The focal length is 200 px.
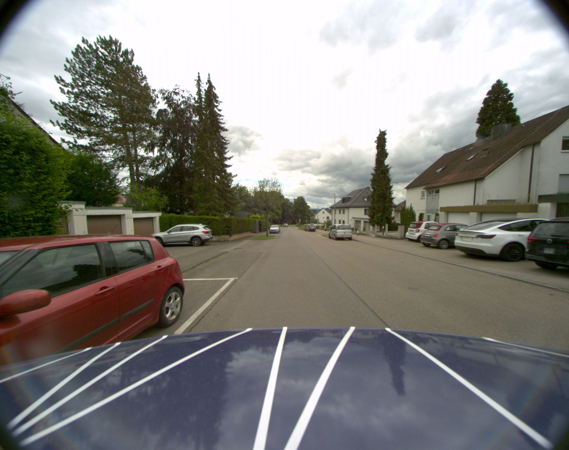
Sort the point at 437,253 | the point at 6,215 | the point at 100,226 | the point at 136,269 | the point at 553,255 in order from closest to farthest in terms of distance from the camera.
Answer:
the point at 136,269 → the point at 6,215 → the point at 553,255 → the point at 437,253 → the point at 100,226

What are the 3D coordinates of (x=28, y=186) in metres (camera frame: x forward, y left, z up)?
(3.96, 5.09, 0.80)

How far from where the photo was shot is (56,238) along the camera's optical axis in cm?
426

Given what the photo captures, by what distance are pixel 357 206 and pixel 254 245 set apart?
35565mm

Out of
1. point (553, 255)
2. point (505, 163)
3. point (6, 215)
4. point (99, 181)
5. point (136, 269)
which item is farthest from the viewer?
point (99, 181)

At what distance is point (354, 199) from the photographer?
155 feet

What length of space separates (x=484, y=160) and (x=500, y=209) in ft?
32.0

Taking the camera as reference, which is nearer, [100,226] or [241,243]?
[100,226]

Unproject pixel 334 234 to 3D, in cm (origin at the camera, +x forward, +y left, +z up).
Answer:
(1988, -487, -69)

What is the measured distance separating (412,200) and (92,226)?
33.0m

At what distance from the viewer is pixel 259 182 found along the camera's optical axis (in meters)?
24.1

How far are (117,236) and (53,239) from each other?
1020 centimetres

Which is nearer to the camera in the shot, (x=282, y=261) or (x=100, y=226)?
(x=282, y=261)

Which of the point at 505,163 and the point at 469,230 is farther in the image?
the point at 505,163

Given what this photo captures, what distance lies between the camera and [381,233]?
23834mm

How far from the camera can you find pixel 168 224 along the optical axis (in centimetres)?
1657

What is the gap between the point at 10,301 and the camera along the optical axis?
218 cm

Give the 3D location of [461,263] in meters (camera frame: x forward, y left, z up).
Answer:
(8.23, -7.25, -1.50)

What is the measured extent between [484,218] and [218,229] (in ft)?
64.9

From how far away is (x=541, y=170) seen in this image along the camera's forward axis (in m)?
14.4

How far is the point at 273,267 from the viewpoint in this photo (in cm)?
798

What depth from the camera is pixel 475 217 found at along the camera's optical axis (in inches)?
525

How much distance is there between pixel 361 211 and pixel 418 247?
34.4 metres
